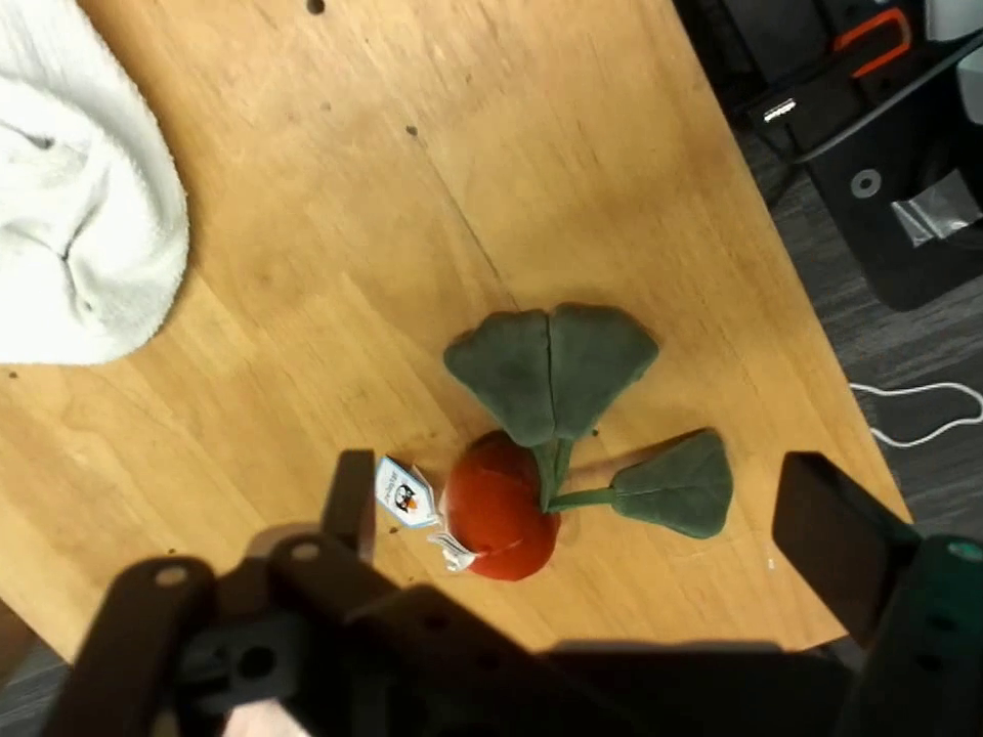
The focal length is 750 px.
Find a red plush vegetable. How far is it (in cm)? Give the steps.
Location: (501, 512)
Edge pixels: (468, 446), (528, 576)
Size in the image = √((528 − 468)² + (576 − 446)²) = 143 px
Real size ≈ 8.2 cm
Distance from the camera = focal length × real size / size in the image = 750 × 8.2 / 143 = 43.0 cm
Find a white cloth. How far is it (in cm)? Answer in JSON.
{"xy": [24, 196], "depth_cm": 39.8}
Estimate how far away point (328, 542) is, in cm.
11.8
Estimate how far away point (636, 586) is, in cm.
51.4
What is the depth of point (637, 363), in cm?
43.0
